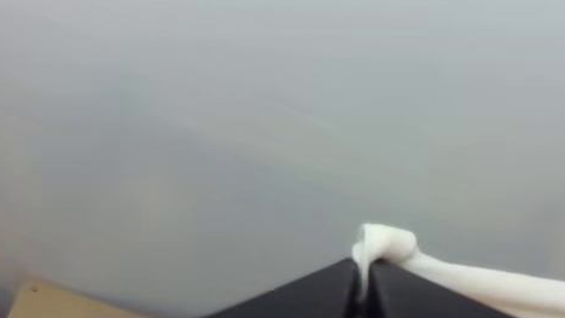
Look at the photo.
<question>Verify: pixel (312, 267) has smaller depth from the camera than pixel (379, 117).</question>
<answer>no</answer>
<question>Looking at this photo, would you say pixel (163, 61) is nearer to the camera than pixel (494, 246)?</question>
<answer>yes</answer>
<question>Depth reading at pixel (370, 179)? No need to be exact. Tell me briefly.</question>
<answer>Looks like 21 inches.</answer>
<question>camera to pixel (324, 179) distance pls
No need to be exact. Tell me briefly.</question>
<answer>22 inches from the camera.</answer>
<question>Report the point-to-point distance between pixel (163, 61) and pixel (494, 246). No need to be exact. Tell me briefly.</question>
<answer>My estimate is 22 inches.</answer>
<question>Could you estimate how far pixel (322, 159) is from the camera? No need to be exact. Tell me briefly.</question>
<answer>21 inches.</answer>
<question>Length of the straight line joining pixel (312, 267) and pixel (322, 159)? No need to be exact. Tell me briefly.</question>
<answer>7 inches</answer>
